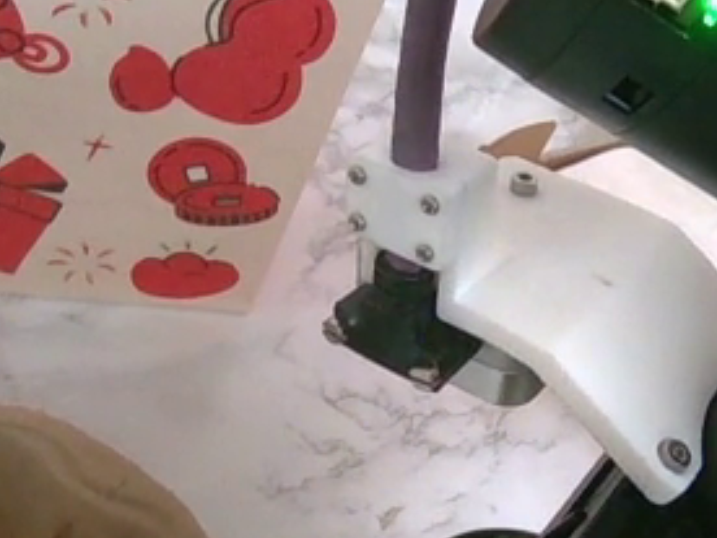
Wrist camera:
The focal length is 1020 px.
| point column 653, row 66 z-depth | 3.9 inches. |
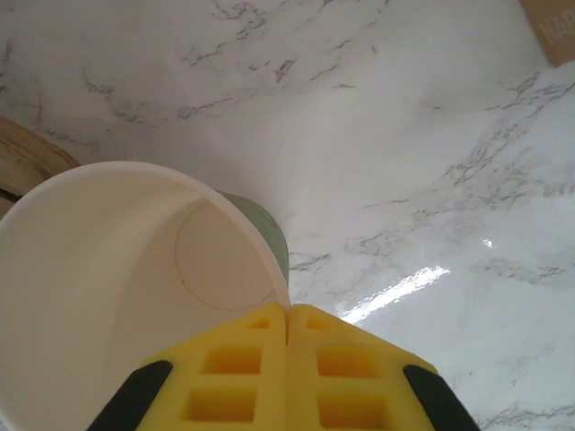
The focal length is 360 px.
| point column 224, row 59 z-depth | 7.5 inches. |
